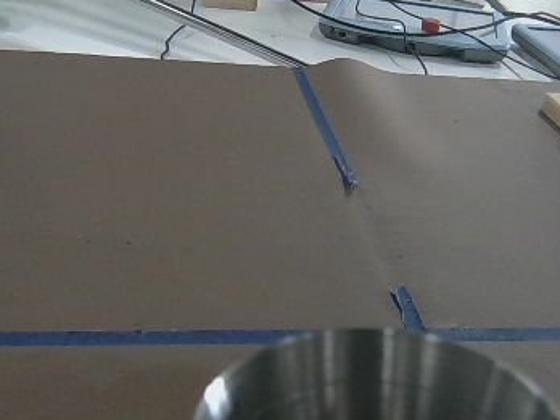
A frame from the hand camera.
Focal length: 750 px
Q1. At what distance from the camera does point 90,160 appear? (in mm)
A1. About 499 mm.

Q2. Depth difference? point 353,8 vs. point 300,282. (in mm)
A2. About 847 mm.

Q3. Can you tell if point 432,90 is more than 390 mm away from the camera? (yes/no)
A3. Yes.

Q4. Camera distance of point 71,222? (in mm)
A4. About 427 mm.

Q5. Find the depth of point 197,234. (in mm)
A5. About 430 mm.

